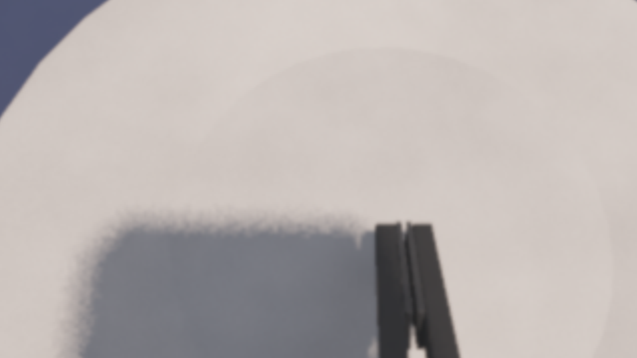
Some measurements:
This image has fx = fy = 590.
Query: Compute the depth of the plate @ [263, 183] in camera coordinates.
Result: Roughly 0.164 m from the viewpoint.
Query: How far back from the lens is the surface at [615, 175]?
Result: That's 0.161 m.
Query: i need the depth for the surface at [577, 225]
Result: Depth: 0.157 m.
